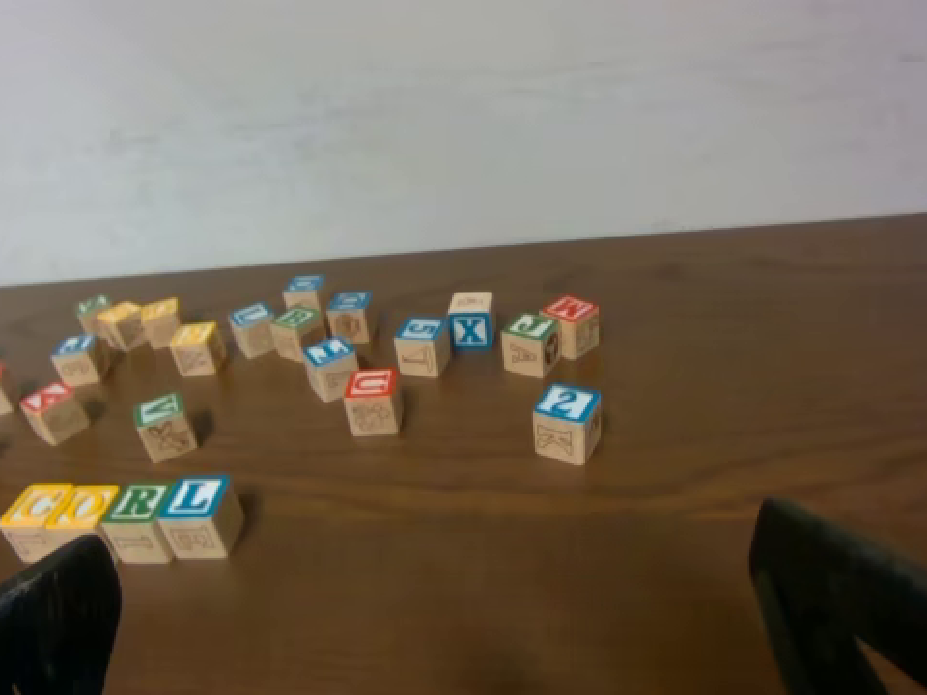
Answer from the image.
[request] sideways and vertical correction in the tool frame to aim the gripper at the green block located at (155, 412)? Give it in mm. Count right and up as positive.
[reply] -164, -132
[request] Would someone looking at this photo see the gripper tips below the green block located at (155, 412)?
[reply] yes
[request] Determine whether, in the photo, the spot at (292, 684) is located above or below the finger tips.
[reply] below
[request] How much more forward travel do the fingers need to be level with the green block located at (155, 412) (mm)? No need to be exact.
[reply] 269
